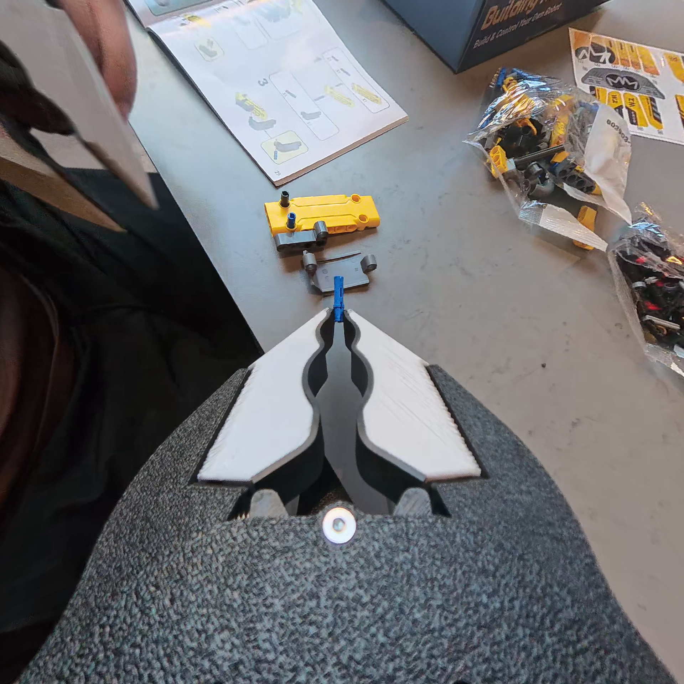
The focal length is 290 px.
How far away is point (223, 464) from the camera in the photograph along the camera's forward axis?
66 millimetres

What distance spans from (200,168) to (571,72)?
1.121ft

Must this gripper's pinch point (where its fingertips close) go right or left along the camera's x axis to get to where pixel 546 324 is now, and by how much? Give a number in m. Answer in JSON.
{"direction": "right", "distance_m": 0.135}

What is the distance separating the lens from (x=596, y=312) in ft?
0.64

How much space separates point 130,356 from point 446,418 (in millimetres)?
283

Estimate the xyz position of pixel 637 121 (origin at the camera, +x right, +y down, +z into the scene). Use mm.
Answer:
(261, -195, 253)

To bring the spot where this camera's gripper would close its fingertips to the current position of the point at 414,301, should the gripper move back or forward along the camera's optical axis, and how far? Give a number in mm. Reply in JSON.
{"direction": "forward", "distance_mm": 33}

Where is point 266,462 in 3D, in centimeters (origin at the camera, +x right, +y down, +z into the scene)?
(-1.7, 2.8, 6.6)

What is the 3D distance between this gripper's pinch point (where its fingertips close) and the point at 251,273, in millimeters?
70

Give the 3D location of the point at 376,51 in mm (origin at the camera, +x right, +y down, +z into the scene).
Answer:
(29, -251, 248)

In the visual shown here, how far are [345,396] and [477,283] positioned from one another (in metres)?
0.12

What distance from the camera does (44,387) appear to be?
21.0cm

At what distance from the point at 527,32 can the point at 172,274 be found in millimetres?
415

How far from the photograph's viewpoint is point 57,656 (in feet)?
0.13

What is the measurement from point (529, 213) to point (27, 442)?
378 millimetres

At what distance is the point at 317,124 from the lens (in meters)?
0.22

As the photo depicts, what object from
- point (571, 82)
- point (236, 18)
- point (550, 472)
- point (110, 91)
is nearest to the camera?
point (110, 91)

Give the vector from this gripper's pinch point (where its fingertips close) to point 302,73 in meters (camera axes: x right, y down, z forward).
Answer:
(-0.031, -0.200, 0.076)

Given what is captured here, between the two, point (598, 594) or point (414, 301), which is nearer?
point (598, 594)

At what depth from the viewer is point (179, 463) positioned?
0.07 metres

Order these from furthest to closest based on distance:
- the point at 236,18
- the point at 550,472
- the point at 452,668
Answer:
the point at 236,18
the point at 550,472
the point at 452,668

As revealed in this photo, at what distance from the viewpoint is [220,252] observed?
0.18 meters

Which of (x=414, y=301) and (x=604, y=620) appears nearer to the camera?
(x=604, y=620)

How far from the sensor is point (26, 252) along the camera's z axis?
0.26m

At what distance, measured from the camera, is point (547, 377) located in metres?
0.18

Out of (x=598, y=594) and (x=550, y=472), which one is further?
(x=550, y=472)

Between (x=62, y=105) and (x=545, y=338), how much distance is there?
260 mm
